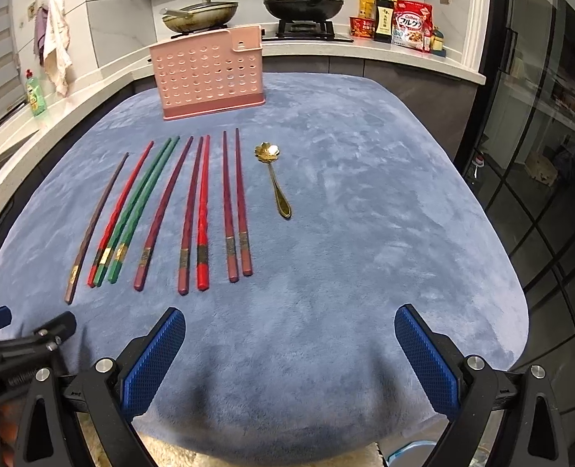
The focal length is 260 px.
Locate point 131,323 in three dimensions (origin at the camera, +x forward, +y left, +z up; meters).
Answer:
(0.161, 0.119, -0.067)

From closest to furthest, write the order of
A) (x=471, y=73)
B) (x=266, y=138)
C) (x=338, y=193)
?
(x=338, y=193) < (x=266, y=138) < (x=471, y=73)

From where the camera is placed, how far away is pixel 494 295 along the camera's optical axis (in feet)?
0.563

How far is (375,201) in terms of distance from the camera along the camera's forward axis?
0.244 metres

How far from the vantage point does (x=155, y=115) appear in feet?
1.369

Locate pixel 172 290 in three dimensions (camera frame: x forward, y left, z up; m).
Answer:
(0.182, 0.089, -0.043)

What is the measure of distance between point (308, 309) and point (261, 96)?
376 millimetres

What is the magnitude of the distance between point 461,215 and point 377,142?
15.0cm

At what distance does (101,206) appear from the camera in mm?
247

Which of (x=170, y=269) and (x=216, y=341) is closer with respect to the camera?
(x=216, y=341)

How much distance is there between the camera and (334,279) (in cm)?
18.9

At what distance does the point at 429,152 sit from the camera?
1.021ft

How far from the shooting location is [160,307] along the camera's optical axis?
17.2 cm

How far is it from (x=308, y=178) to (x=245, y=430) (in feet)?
0.766

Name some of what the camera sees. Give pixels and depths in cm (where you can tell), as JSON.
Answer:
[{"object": "gold spoon", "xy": [275, 179], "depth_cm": 26.6}, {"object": "table", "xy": [373, 229], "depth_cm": 22.1}, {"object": "pink perforated utensil holder", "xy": [210, 79], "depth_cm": 35.3}, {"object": "glass door", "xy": [548, 145]}, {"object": "green soap bottle", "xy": [35, 93]}]

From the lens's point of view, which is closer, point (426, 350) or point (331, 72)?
point (426, 350)

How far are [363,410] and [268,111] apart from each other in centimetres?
41.2

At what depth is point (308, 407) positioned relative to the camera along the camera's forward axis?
0.423 feet
